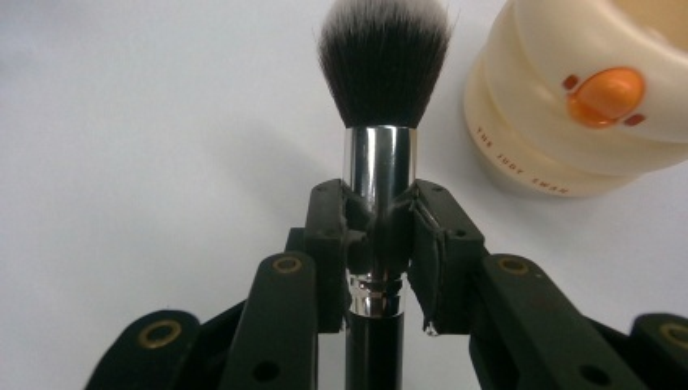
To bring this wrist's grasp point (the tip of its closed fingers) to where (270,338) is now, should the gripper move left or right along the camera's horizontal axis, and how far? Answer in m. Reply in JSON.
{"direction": "left", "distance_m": 0.020}

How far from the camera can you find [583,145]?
138 mm

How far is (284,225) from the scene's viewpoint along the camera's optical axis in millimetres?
191

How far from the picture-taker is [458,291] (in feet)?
0.25

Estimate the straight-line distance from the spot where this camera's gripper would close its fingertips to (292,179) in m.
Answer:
0.10

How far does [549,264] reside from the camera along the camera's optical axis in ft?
0.59

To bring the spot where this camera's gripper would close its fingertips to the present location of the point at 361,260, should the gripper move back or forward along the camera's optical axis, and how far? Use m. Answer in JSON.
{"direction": "back", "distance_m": 0.029}

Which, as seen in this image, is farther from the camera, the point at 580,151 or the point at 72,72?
the point at 72,72

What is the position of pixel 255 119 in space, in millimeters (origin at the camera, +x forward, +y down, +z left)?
(210, -45, 52)

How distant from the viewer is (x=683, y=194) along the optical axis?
7.47 inches

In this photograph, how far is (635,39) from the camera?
0.10 meters

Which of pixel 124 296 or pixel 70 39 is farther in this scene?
pixel 70 39

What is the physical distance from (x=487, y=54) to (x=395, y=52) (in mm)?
104

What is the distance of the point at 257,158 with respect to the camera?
203 mm

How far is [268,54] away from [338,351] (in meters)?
0.18

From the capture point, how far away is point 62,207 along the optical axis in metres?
0.20

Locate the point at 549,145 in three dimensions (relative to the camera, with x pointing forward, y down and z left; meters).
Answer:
(0.149, -0.021, -0.088)

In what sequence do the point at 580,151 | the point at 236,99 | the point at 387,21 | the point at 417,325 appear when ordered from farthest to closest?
1. the point at 236,99
2. the point at 417,325
3. the point at 580,151
4. the point at 387,21

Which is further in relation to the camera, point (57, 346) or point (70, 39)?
point (70, 39)

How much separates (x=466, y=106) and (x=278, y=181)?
0.365ft

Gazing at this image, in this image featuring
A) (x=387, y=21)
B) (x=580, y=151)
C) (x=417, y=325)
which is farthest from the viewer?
(x=417, y=325)

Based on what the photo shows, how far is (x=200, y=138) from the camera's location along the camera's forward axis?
207mm

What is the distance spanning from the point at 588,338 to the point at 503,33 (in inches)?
5.10

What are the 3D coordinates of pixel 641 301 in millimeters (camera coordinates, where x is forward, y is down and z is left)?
(175, 53, -150)

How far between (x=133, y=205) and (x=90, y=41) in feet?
0.40

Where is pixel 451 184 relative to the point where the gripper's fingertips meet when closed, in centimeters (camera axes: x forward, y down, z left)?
(8.2, -1.4, -5.1)

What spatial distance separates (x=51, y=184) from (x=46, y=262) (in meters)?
0.04
